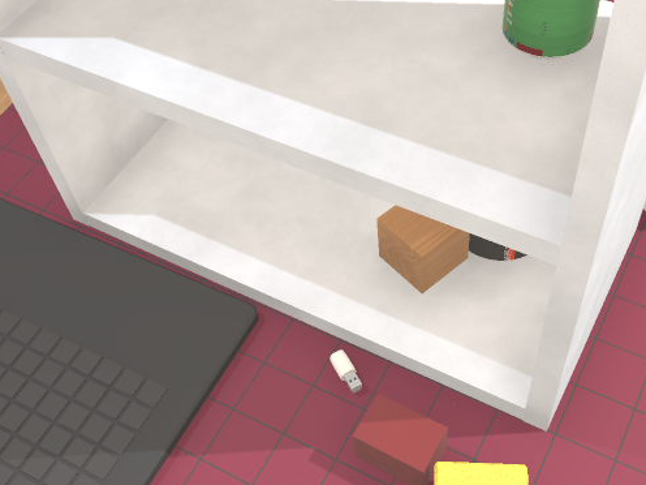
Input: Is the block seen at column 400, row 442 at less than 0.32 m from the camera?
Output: nope
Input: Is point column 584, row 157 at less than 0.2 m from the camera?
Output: nope
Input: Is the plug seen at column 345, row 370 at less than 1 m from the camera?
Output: yep
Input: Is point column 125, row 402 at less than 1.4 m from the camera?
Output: yep
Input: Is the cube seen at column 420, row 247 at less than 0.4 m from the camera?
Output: nope
